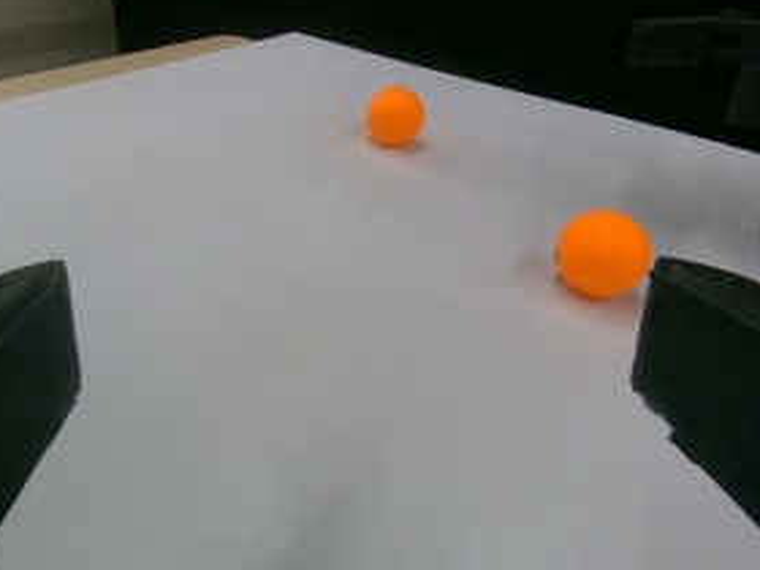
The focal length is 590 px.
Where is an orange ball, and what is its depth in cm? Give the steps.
Pixel: (606, 242)
Edges: (605, 210), (605, 297)
Apparent span = 297 - 210 = 87 px
Actual span ≈ 3.9 cm
Distance = focal length × actual span / apparent span = 590 × 3.9 / 87 = 26.4 cm
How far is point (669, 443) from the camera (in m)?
0.208
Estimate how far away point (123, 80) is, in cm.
48.0
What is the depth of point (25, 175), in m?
0.332
